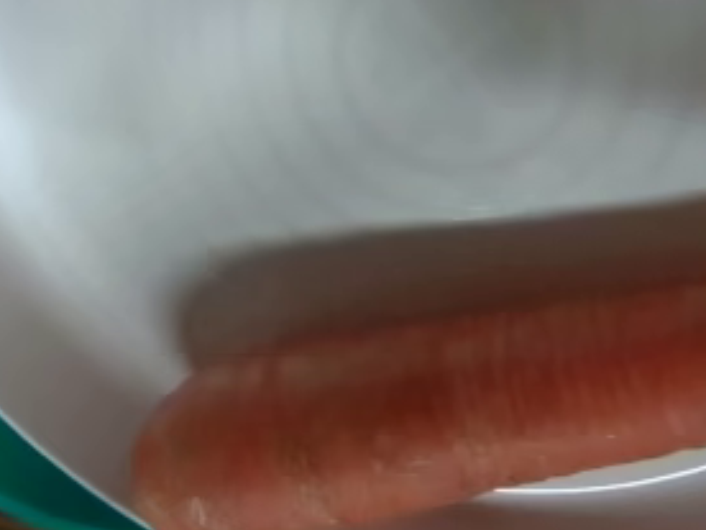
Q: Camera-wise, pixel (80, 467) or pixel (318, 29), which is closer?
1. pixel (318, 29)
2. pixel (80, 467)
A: 1
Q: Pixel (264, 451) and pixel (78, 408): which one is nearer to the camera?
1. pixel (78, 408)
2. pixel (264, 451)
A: 2
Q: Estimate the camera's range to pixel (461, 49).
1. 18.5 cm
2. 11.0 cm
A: 2
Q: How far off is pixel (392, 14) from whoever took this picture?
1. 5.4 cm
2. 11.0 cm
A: 2
